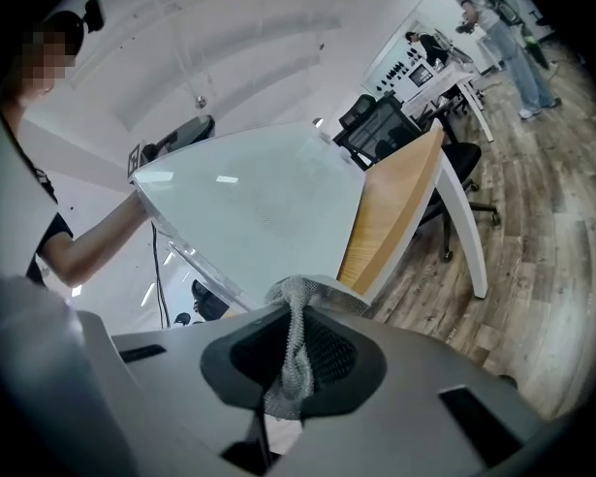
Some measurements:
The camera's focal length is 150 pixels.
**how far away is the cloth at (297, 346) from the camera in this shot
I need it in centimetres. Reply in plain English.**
Seen from the camera, the cloth at (297, 346) lies at a depth of 8.9 centimeters.

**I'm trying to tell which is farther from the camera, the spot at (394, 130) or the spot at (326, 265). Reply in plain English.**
In this photo, of the spot at (394, 130) and the spot at (326, 265), the more distant one is the spot at (394, 130).

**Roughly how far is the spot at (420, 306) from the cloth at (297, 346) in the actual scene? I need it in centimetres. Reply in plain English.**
A string stretched from the spot at (420, 306) to the cloth at (297, 346) would measure 97.6 centimeters.

